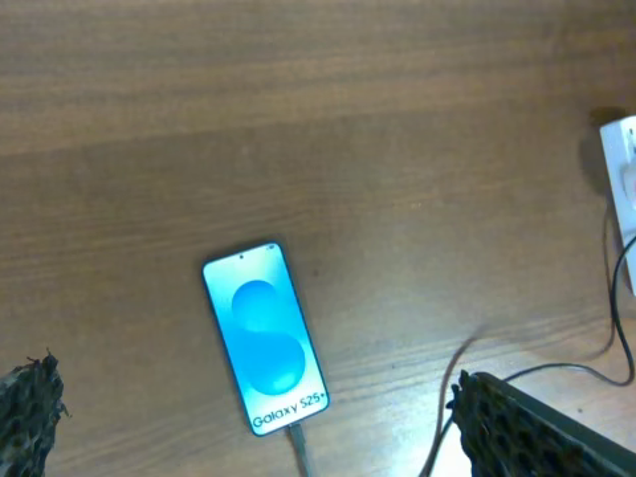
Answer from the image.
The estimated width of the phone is 2.8 in.
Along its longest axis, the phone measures 6.2 in.
